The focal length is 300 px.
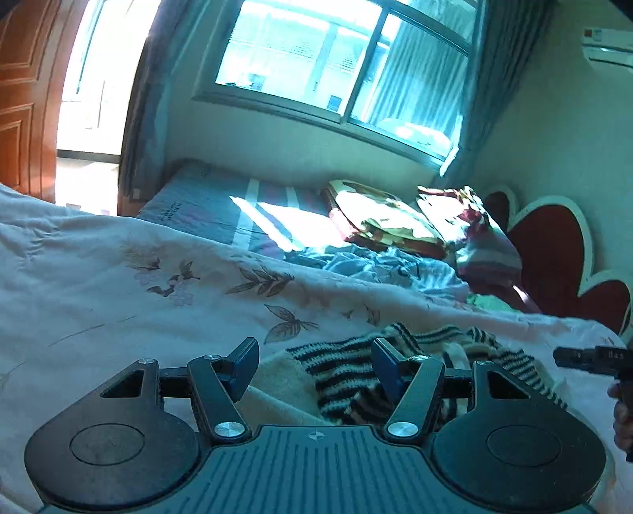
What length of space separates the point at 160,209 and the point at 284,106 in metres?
1.008

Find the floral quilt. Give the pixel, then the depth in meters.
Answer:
[119,285], 0.219 meters

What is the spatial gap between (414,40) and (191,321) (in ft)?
6.855

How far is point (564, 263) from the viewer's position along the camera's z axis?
1173 millimetres

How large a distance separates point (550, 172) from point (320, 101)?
1.525 m

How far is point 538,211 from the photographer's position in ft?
4.537

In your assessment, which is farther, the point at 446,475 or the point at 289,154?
the point at 289,154

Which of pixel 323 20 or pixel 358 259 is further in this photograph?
pixel 323 20

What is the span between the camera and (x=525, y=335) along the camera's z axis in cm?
39.0

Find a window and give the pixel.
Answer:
(336,67)

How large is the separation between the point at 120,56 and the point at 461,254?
371.5 centimetres

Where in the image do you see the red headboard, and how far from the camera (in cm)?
(554, 253), 125.1 cm

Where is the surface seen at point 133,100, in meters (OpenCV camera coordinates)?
(-1.005, -0.953, 1.182)

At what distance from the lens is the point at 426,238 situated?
4.099 feet

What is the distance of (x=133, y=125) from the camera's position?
121.3cm

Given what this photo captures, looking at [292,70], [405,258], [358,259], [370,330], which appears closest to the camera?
[370,330]

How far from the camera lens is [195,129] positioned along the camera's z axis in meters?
1.427

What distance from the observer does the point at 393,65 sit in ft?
4.941

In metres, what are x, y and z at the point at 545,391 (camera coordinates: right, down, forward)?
(0.292, 0.150, 0.271)

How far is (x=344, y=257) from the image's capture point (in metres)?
0.891

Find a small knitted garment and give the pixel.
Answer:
(348, 368)
